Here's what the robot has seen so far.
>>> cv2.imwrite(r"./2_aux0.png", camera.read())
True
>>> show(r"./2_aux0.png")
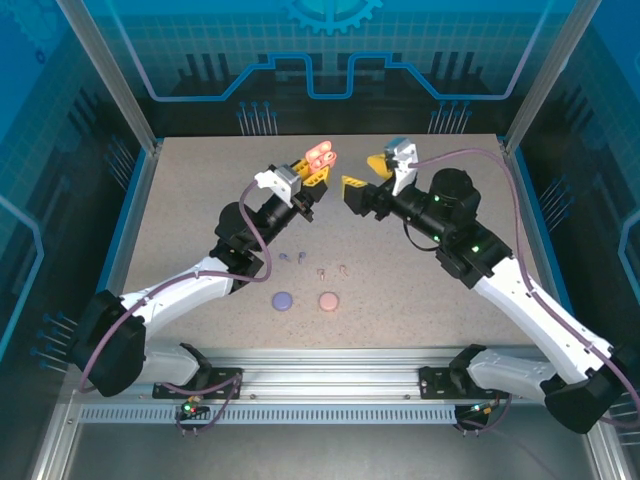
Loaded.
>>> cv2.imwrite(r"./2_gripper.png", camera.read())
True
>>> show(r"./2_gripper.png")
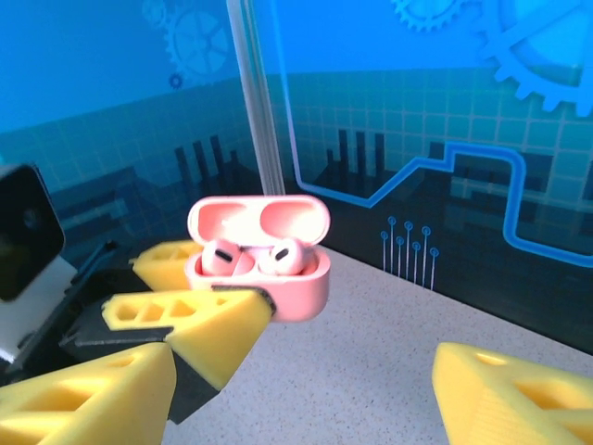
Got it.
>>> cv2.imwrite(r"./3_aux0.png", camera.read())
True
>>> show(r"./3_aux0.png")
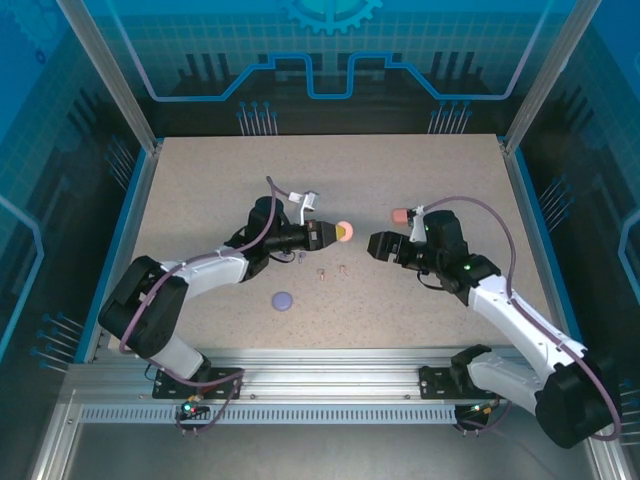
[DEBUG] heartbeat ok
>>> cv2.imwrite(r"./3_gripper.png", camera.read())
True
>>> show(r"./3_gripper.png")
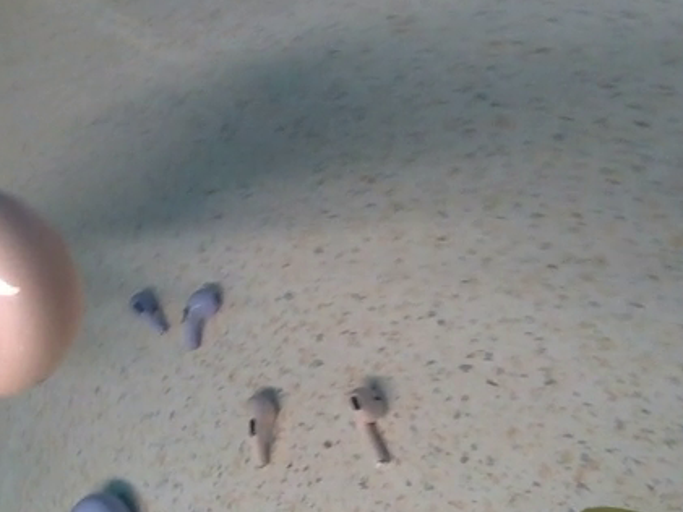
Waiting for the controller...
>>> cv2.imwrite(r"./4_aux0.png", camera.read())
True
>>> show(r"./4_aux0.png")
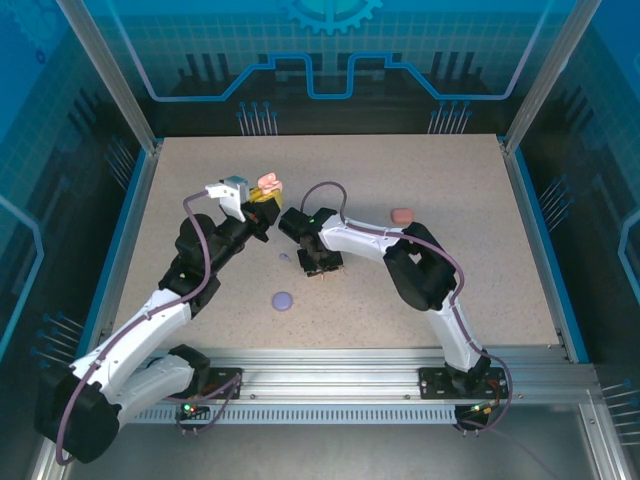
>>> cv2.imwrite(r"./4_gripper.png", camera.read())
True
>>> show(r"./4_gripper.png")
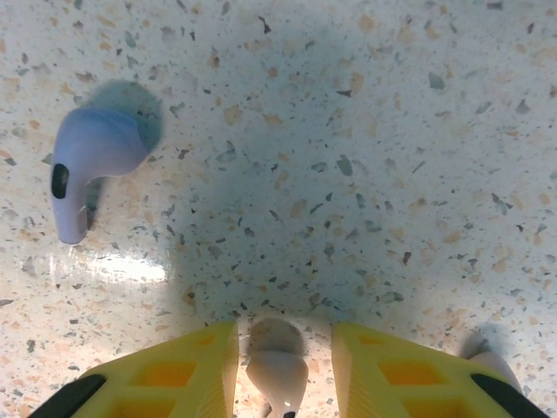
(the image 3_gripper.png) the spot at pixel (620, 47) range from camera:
25 centimetres
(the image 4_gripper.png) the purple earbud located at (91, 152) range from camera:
7 centimetres
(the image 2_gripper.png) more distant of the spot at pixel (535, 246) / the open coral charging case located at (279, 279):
the spot at pixel (535, 246)
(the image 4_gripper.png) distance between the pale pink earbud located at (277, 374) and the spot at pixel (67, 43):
9 centimetres
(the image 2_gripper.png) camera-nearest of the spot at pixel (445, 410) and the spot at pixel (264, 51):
the spot at pixel (445, 410)
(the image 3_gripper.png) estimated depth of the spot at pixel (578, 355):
23 centimetres
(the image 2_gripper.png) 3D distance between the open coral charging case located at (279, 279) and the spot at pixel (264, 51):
77 centimetres
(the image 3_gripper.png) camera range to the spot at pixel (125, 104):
44 centimetres
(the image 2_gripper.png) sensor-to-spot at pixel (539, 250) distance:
53 centimetres
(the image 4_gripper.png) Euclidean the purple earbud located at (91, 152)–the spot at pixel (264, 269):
5 centimetres
